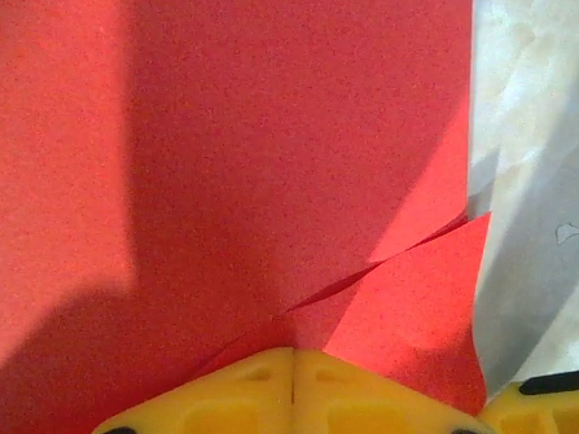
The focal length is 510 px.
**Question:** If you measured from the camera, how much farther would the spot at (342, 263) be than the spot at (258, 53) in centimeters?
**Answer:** 2.5cm

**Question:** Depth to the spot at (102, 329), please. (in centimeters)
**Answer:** 7.0cm

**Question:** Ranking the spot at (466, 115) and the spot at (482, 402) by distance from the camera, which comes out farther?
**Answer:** the spot at (482, 402)

